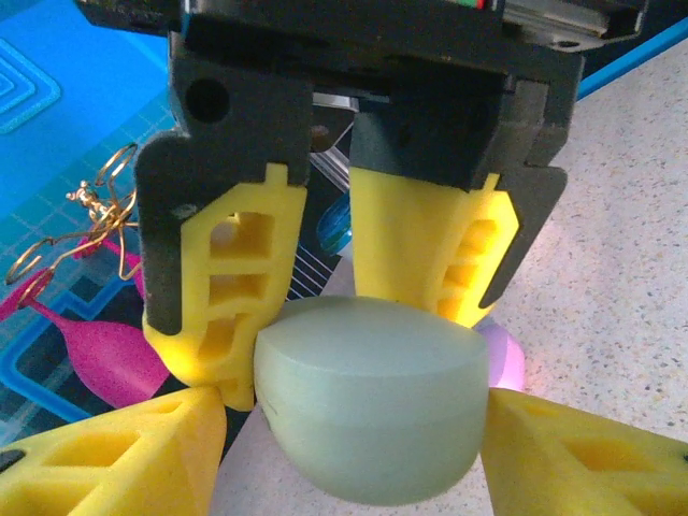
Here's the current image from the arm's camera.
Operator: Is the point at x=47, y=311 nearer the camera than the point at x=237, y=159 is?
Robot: No.
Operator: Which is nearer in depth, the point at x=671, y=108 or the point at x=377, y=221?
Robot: The point at x=377, y=221.
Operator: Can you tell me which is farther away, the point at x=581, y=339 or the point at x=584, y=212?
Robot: The point at x=584, y=212.
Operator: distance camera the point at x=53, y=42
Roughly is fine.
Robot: 591 mm.
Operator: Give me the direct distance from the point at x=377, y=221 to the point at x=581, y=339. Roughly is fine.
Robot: 201 mm.
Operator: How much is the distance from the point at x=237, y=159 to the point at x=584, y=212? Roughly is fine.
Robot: 337 mm.
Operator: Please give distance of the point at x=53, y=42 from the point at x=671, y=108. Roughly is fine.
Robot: 749 mm.
